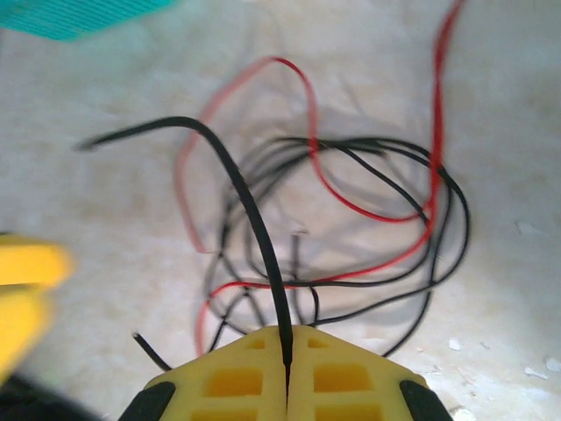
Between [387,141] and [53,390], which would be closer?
[387,141]

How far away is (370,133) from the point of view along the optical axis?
0.237m

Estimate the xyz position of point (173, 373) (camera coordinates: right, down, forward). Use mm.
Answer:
(-21, 31, 67)

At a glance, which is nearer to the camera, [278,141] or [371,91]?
[371,91]

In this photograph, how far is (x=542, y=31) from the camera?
0.646 feet

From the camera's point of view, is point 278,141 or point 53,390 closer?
point 278,141

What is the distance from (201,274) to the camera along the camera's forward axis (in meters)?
0.292

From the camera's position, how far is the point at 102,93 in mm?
379

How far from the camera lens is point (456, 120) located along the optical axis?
0.213 meters

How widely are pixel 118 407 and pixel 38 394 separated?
0.123 meters

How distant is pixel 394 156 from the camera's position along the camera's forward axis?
0.228 metres

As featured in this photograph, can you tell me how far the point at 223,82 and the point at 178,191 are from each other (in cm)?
10.4

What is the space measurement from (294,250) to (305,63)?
0.144 metres

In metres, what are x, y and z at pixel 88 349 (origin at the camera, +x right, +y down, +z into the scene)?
(-0.196, 0.138, 0.349)

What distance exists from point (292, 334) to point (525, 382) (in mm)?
176

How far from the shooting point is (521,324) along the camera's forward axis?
0.617 feet

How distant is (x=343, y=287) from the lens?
0.773ft
